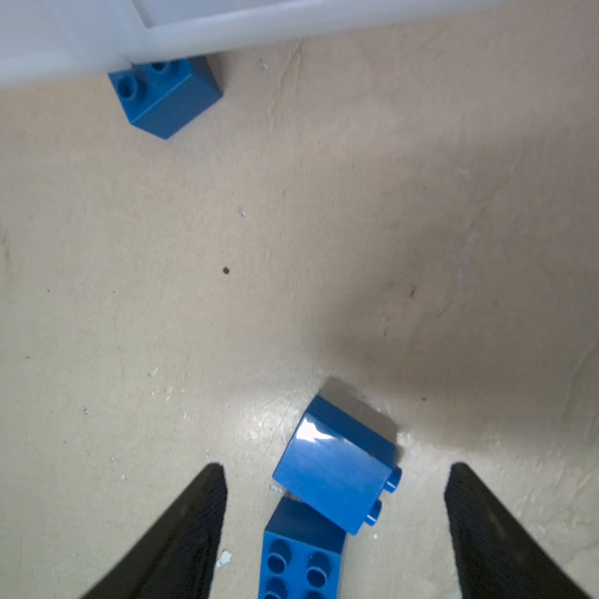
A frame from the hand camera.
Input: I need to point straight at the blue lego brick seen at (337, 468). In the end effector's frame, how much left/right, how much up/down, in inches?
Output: Right: 0.1 inches / down: 1.0 inches.
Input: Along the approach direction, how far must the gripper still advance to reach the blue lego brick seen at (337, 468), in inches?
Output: 1.0 inches.
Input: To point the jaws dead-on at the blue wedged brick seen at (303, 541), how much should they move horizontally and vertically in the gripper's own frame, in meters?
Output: Left: 0.012 meters / down: 0.052 meters.
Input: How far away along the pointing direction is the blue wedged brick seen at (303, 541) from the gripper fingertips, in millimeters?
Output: 15 millimeters.
